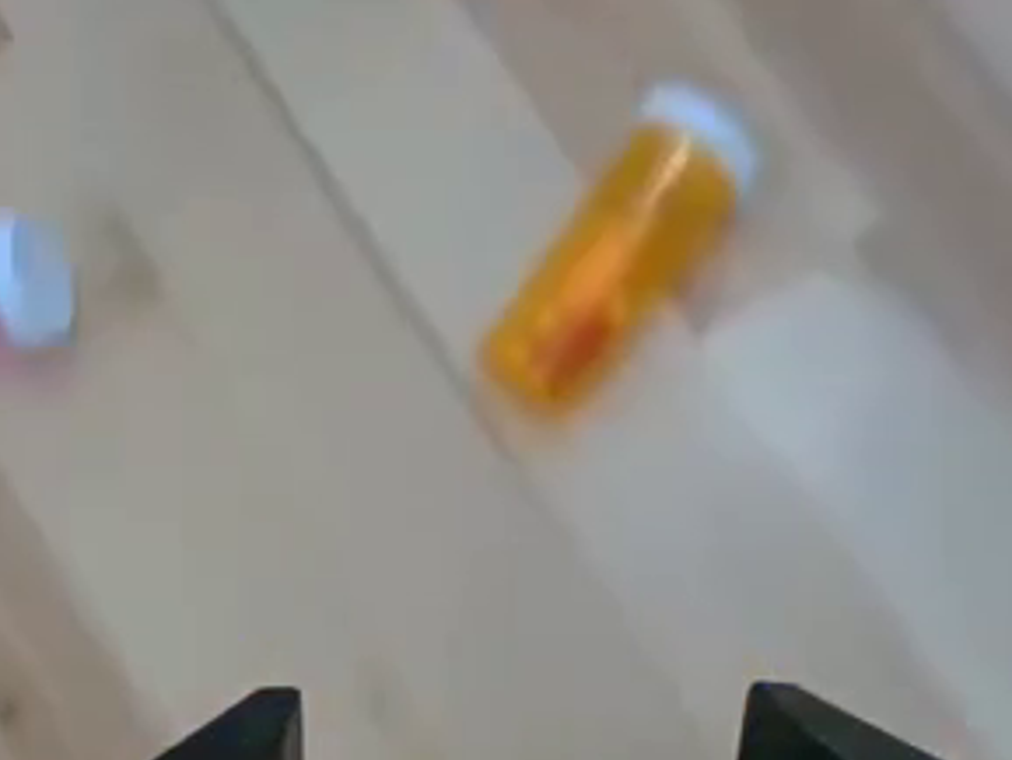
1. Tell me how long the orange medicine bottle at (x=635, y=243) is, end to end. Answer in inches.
About 2.7 in.
